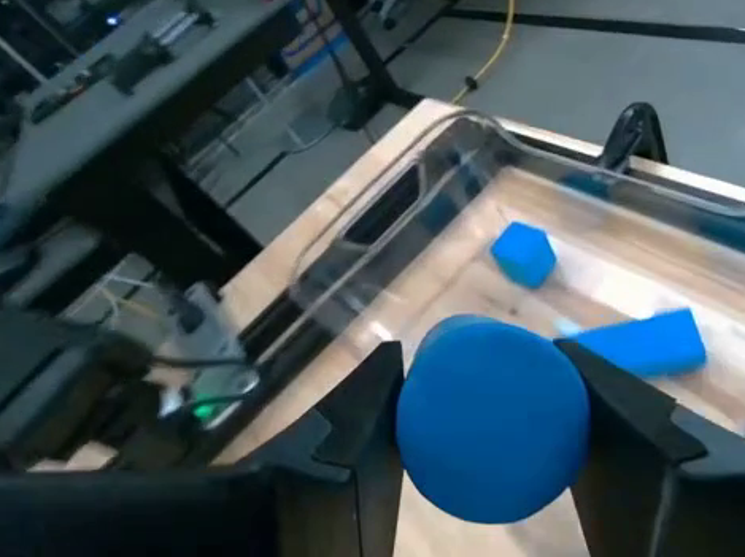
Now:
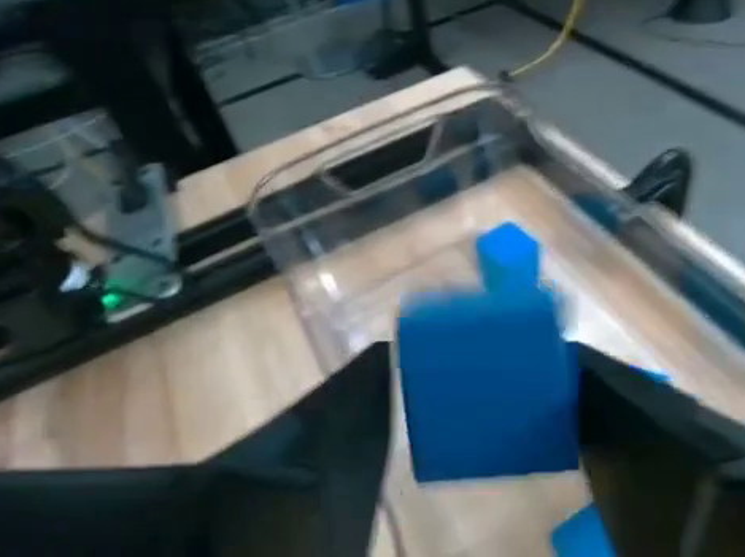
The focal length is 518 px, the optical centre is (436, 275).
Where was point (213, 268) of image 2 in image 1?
[279, 353]
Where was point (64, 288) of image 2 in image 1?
[162, 414]
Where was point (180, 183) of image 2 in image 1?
[222, 291]
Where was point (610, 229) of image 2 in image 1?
[604, 195]
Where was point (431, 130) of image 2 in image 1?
[417, 168]
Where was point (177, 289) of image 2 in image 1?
[255, 382]
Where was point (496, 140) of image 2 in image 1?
[475, 155]
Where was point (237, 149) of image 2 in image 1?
[260, 244]
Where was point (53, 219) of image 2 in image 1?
[135, 360]
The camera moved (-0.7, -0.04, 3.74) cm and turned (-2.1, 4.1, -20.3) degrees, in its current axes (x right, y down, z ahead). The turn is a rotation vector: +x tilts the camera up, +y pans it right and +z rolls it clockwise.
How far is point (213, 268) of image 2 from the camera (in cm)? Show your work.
Same point in image 1: (279, 353)
Lens distortion: small
Without the rotation = (279, 353) rotated by (2.1, -4.1, 20.3) degrees = (224, 269)
Disparity in x = 224 − 213 = 11 px
Pixels from centre = 224 − 436 = -212 px
Depth = (focal length × move right − pixels from centre × move ahead) / disparity = (518 × (-0.7) − (-212) × 3.74) / 11 = (-362.6 − (-792.88)) / 11 = 430.28 / 11 = 39.1 cm
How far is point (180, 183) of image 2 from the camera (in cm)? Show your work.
Same point in image 1: (222, 291)
Lens distortion: small
Without the rotation = (222, 291) rotated by (2.1, -4.1, 20.3) degrees = (189, 188)
Disparity in x = 189 − 180 = 9 px, too small to triangulate
Depth ≈ 49.7 cm
